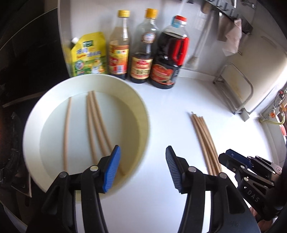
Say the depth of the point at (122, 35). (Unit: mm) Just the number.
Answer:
236
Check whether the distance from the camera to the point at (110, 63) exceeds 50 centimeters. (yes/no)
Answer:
No.
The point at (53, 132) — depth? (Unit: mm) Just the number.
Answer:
204
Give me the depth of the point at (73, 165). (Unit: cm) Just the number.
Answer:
17.8
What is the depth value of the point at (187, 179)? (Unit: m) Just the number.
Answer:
0.068
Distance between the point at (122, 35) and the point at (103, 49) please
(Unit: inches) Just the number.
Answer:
3.7
